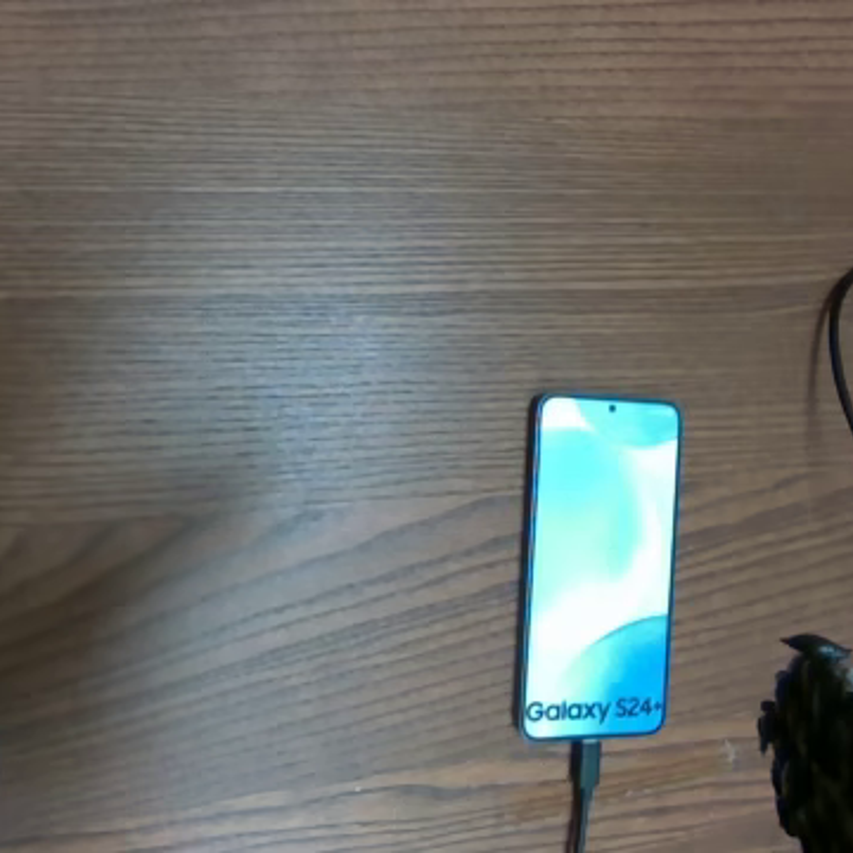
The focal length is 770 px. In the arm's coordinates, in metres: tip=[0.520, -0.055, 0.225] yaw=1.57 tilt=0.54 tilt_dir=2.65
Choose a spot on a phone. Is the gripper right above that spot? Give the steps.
Phone: at (603, 472)
Going straight down, the gripper lands at: (197, 516)
Gap right in the picture ≈ 0.181 m
Gap up in the picture ≈ 0.019 m
Picture right, in the arm's axes = (cos(yaw), sin(yaw)) = (cos(1.57), sin(1.57)) = (0.001, 1.000)
Picture up, in the arm's axes = (-sin(yaw), cos(yaw)) = (-1.000, 0.001)
Move = gap right × picture right + gap up × picture up = 0.181 × (0.001, 1.000) + 0.019 × (-1.000, 0.001) = (-0.019, 0.181) m
New position = tip + move = (0.520, -0.055) + (-0.019, 0.181) = (0.501, 0.126) m
Distance to move = √((-0.019)² + 0.181²) = 0.182 m
Lined up (within 0.02 m)? 0.182 ≥ 0.02, so no
